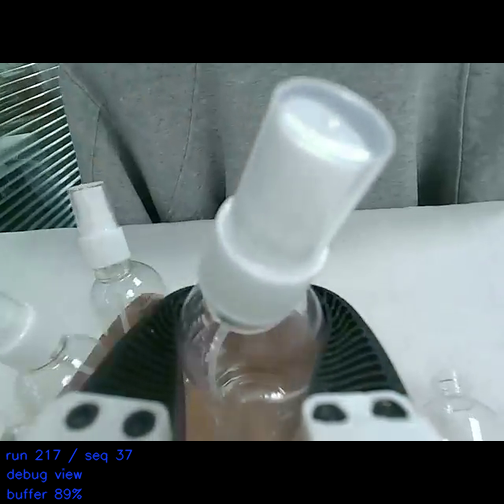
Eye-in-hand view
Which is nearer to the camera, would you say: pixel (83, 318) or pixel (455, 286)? I'd say pixel (455, 286).
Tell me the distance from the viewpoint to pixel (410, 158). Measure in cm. Depth: 37.0 centimetres.
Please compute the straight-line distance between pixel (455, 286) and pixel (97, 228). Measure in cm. Around 27.8 centimetres.
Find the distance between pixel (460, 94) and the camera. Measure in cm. The depth is 33.0 centimetres.
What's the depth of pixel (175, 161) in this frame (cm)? Depth: 40.3 centimetres.
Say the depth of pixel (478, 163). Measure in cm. About 36.9 centimetres from the camera.
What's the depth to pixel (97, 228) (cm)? About 19.0 centimetres.
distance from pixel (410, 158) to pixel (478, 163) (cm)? Around 7.1 centimetres.
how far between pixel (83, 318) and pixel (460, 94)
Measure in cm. Around 43.7 centimetres.
